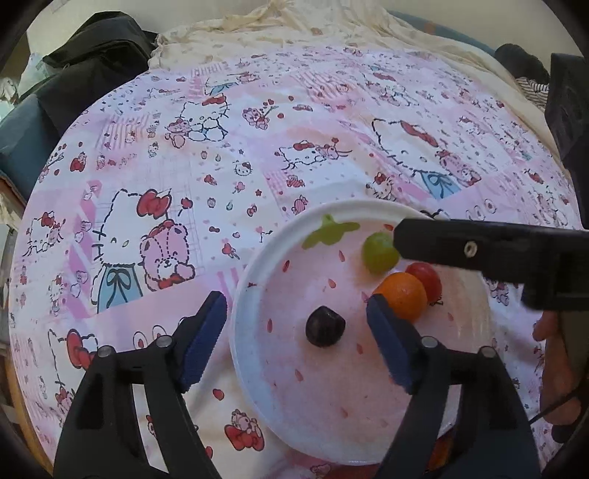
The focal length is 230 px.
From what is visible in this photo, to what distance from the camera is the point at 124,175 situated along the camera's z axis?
200mm

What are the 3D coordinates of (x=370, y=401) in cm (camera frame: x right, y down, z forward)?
(5.2, 11.5, 12.1)

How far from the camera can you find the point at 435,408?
0.131ft

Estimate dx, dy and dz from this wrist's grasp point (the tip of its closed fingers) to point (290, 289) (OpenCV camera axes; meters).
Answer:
(-0.004, 0.003, 0.028)

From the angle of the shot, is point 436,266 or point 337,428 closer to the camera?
point 337,428

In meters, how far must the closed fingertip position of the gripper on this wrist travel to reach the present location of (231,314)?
0.046

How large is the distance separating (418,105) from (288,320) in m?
0.381

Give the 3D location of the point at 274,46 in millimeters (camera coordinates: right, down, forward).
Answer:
(-68, -606, 533)

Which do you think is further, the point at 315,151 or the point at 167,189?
the point at 315,151

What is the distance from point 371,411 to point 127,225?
0.255 meters

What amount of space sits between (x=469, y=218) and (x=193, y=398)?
284 millimetres

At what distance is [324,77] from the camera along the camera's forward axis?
0.324 meters

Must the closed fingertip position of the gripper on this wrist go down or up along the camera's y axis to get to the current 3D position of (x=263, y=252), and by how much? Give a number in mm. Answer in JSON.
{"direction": "up", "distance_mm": 23}

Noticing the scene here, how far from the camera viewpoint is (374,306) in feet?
0.345

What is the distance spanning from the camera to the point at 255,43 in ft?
1.853

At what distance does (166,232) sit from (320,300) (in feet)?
0.436

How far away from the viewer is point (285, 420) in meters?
0.100

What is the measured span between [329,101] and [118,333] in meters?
0.366

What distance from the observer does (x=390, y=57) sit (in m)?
0.495

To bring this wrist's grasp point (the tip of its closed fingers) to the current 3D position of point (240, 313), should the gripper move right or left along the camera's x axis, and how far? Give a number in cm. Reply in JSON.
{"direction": "left", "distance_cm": 3.4}

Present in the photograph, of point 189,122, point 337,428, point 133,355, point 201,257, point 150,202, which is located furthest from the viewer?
point 189,122

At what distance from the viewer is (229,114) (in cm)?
27.0

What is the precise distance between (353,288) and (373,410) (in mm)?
96

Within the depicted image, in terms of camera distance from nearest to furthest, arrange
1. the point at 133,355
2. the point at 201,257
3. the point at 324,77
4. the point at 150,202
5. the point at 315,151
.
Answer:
the point at 133,355 → the point at 201,257 → the point at 150,202 → the point at 315,151 → the point at 324,77

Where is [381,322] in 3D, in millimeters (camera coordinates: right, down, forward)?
(39, 40, 93)

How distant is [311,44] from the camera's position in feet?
1.808

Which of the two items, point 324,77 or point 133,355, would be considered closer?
point 133,355
